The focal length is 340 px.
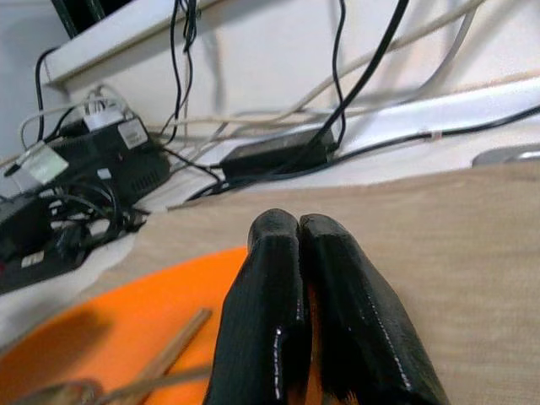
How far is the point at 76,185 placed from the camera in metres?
0.388

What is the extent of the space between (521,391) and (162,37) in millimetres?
501

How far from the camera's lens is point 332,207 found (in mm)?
272

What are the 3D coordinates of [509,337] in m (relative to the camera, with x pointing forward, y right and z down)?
(0.127, 0.090, 0.054)

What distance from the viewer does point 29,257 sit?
1.127 ft

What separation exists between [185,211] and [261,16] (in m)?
0.237

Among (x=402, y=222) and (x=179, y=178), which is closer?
(x=402, y=222)

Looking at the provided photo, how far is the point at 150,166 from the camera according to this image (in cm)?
50.0

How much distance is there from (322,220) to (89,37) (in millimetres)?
541

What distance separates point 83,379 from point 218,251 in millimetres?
119

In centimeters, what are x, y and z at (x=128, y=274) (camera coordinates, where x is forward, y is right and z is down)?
(28.4, -12.1, 6.6)

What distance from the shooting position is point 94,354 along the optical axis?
199 mm

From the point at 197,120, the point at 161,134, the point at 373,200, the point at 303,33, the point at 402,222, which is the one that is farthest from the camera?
the point at 161,134

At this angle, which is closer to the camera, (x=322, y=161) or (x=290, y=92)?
(x=322, y=161)

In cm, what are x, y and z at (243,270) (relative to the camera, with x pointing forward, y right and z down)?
(7.1, -0.6, 1.5)

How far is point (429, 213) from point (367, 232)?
1.66 inches

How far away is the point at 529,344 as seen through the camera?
0.123 meters

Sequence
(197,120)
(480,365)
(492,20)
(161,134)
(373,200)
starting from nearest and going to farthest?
(480,365)
(373,200)
(492,20)
(197,120)
(161,134)

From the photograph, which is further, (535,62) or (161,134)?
(161,134)

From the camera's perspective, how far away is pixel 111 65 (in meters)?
0.531

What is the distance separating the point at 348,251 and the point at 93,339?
0.204 metres

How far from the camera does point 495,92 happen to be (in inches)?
12.34

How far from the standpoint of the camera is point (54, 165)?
1.516ft
